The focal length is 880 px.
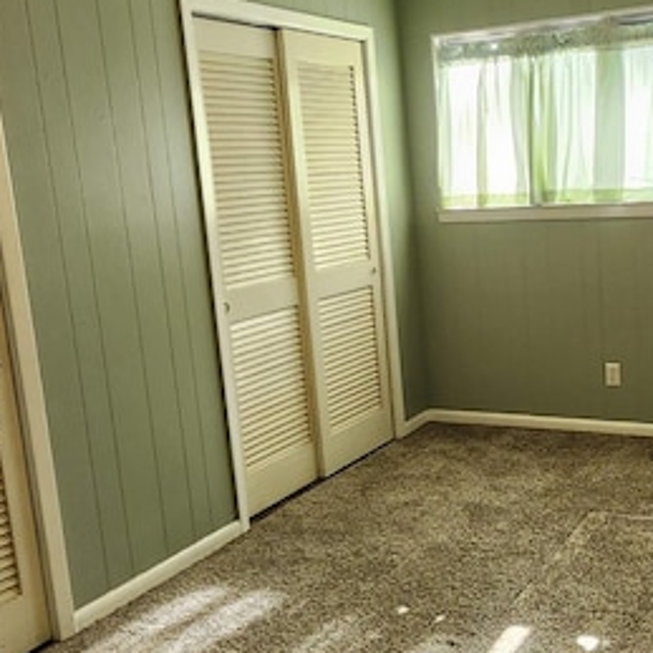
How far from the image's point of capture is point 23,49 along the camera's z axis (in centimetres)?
298

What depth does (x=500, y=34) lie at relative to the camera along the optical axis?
4.48m

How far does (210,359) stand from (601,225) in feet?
6.70

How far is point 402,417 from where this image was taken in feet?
15.9

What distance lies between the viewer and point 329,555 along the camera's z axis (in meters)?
3.45

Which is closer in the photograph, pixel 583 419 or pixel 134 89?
pixel 134 89

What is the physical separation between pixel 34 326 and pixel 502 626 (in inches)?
69.1

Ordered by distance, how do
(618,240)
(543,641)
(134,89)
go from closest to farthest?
(543,641), (134,89), (618,240)

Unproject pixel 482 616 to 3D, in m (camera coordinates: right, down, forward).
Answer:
(0.51, 0.94, 2.82)

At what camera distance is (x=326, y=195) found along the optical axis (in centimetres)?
432

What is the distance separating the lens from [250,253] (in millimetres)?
3911

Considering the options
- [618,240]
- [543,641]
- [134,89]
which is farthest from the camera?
[618,240]

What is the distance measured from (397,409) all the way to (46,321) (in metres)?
2.22

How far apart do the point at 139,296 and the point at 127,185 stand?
15.6 inches

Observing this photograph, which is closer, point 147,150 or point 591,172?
point 147,150

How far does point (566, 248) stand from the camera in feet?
14.6

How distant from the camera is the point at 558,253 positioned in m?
4.48

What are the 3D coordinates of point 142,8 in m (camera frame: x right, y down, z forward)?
(-0.63, -1.15, 3.37)

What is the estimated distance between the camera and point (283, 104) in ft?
13.3

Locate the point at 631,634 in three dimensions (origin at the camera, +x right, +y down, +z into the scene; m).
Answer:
(0.93, 0.94, 2.57)

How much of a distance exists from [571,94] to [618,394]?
1.56 meters

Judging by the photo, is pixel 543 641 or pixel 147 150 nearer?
pixel 543 641

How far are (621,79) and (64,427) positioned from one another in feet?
9.61
